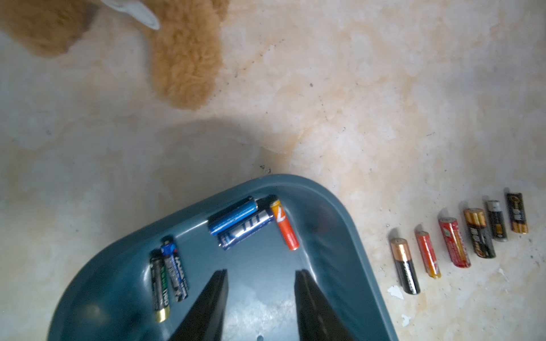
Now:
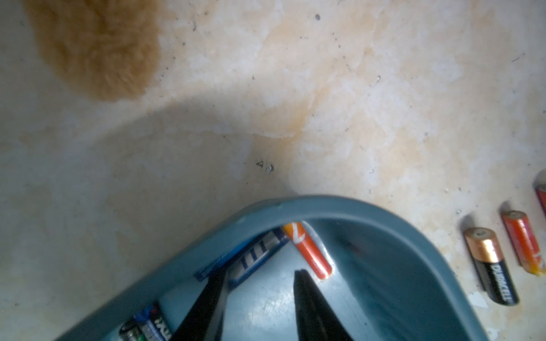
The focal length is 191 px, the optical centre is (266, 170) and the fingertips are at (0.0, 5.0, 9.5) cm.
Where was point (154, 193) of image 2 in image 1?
[190, 171]
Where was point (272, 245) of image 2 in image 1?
[263, 219]
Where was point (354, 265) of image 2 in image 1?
[314, 246]
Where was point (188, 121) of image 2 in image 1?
[221, 130]
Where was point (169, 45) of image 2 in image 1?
[219, 82]
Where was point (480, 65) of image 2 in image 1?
[407, 133]
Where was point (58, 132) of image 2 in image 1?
[137, 120]
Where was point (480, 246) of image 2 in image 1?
[397, 249]
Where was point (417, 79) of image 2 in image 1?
[368, 134]
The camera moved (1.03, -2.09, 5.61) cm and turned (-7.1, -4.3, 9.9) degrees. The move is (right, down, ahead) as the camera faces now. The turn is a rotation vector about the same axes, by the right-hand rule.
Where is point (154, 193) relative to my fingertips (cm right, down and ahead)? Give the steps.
Match in image 1: (190, 171)
Lens distortion: small
With the camera's turn undone = (190, 171) rotated by (7.1, 4.3, -9.9) degrees = (205, 159)
Shift in x = 205 - 154 = 51 px
Pixels from centre = 205 - 266 = -61 px
Depth = (focal length × move right - pixels from centre × move ahead) / shift = (191 × 1.03 - (-61) × 5.61) / 51 = (196.73 - (-342.21)) / 51 = 538.94 / 51 = 10.6 cm
Right of the camera = (x - centre x) × depth / focal length = (154 - 266) × 10.6 / 191 = -6.2 cm
Down from the camera = (y - centre y) × depth / focal length = (193 - 170) × 10.6 / 191 = 1.3 cm
From the fingertips = (right, down, depth) - fingertips = (-6.2, 1.3, 10.6) - (0.0, 5.0, 9.5) = (-6.2, -3.7, 1.1) cm
Between the fingers? no
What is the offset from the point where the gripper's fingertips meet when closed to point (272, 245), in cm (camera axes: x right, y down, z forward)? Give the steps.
Match in image 1: (263, 219)
Lens distortion: small
With the camera's turn undone = (263, 219) rotated by (7.1, 4.3, -9.9) degrees = (283, 193)
Shift in y = 193 - 245 = -52 px
Pixels from centre = 193 - 170 = 23 px
Depth = (focal length × move down - pixels from centre × move ahead) / shift = (191 × (-2.09) - 23 × 5.61) / (-52) = (-399.19 - 129.03) / (-52) = -528.22 / (-52) = 10.2 cm
Right of the camera ≈ 0.3 cm
Down from the camera ≈ 3.7 cm
From the fingertips = (right, down, depth) - fingertips = (0.3, 3.7, 10.2) - (0.0, 5.0, 9.5) = (0.3, -1.3, 0.7) cm
Between the fingers? maybe
